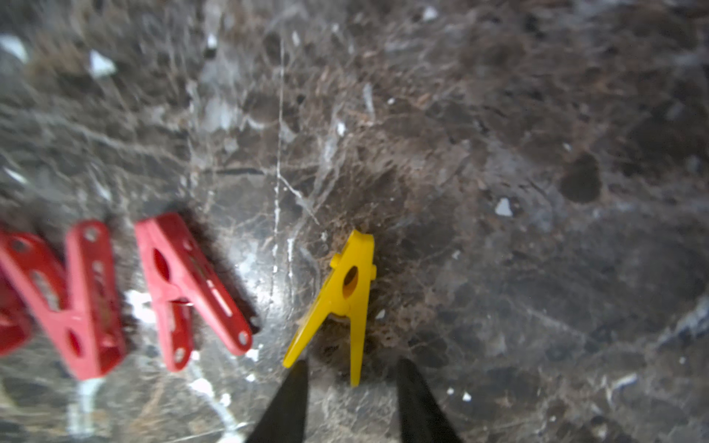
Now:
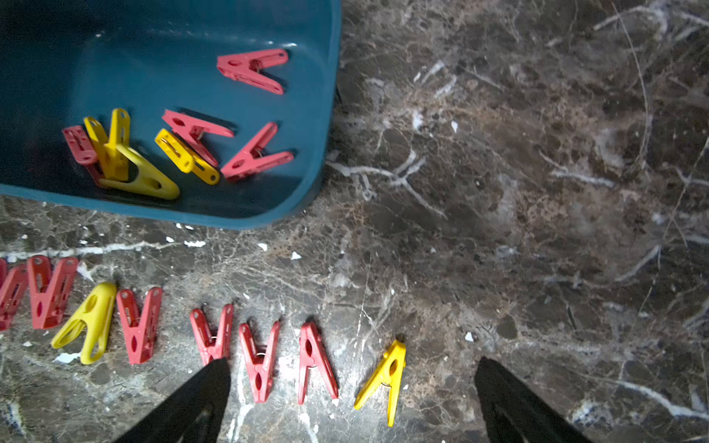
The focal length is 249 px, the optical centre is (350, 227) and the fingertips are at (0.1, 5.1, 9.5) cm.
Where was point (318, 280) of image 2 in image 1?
[169, 120]
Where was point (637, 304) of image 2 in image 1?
out of view
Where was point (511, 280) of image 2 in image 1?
[604, 73]
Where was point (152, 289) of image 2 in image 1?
out of view
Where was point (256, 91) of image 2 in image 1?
out of view
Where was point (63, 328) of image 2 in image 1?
out of view
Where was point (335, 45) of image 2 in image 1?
out of view
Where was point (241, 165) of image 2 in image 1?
out of view
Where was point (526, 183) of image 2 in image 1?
out of view
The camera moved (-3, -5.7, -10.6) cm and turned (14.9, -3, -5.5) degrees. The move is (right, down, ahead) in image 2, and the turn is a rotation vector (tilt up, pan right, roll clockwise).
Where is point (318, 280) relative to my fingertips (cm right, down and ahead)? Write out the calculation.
Same point in image 1: (169, 120)
Lens distortion: small
With the camera's turn undone = (169, 120) rotated by (-14.9, 3, 5.5) degrees = (208, 179)
Disparity in x = 208 − 318 = -110 px
Pixels from centre = 208 − 350 = -142 px
Depth = (focal length × move right − pixels from centre × move ahead) ÷ disparity = (249 × (-3) − (-142) × (-10.6)) ÷ (-110) = (-747 − 1505.2) ÷ (-110) = -2252.2 ÷ (-110) = 20.5 cm
Right of the camera ≈ -2.6 cm
Down from the camera ≈ 4.1 cm
Offset = (right, down, depth) − fingertips = (-2.6, 4.1, 20.5) − (0.1, 5.1, 9.5) = (-2.7, -1.0, 11.0) cm
Is that point where the fingertips would close? no
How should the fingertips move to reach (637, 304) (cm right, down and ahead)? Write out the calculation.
Same point in image 1: out of view, so can't triangulate
Depth by eye ≈ 19.1 cm
Right of the camera ≈ 22.1 cm
Down from the camera ≈ 5.5 cm
Offset = (right, down, depth) − fingertips = (22.1, 5.5, 19.1) − (0.1, 5.1, 9.5) = (22.0, 0.4, 9.6) cm
Is that point where the fingertips would close? no
